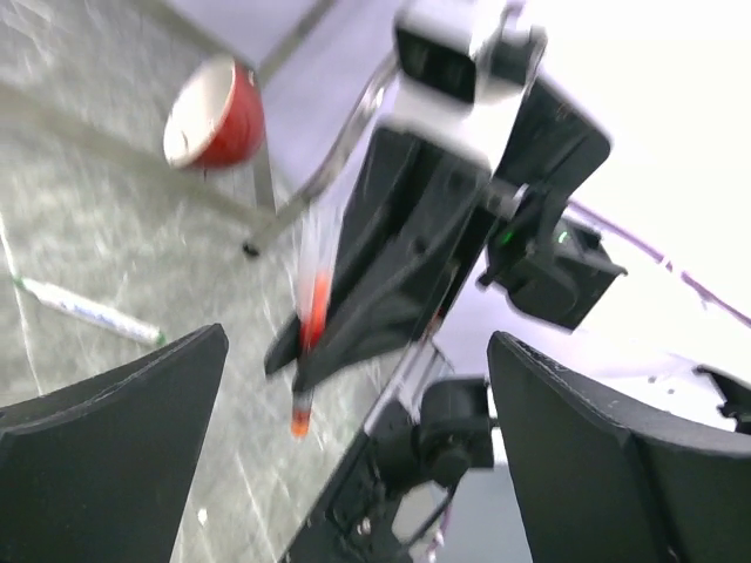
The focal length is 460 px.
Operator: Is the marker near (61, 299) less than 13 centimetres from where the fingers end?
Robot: No
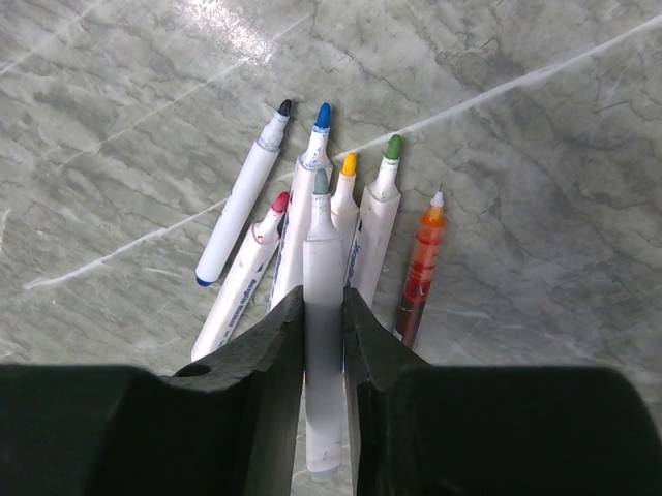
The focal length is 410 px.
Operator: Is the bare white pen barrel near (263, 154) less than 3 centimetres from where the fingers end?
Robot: No
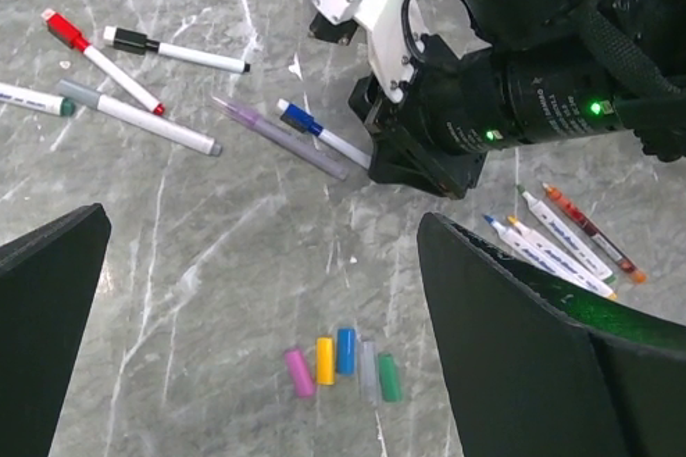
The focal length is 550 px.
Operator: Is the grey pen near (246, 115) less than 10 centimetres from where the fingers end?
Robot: No
